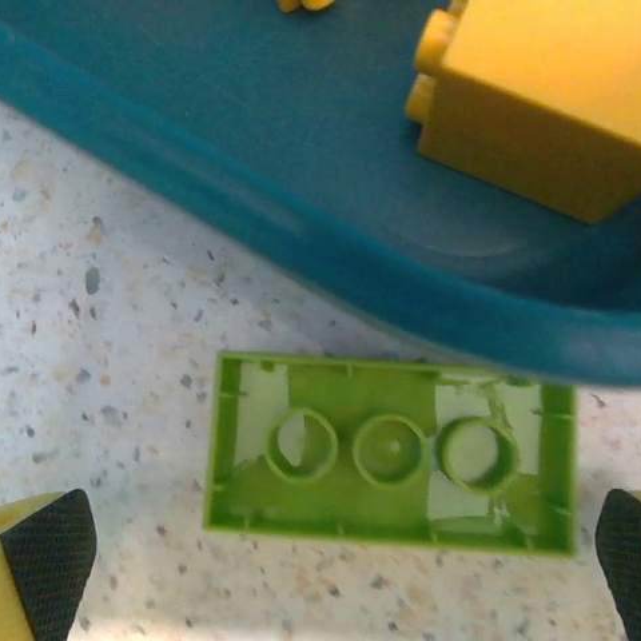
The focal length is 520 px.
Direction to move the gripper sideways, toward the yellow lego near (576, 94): right.
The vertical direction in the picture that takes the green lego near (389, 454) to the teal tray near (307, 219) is up.
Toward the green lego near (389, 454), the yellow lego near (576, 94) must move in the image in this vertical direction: down.
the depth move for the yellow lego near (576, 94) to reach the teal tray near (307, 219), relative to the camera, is closer
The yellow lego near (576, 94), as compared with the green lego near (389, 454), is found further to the right in the image.
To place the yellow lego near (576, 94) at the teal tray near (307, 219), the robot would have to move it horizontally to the left in the image.
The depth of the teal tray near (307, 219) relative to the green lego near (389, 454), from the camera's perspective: closer.
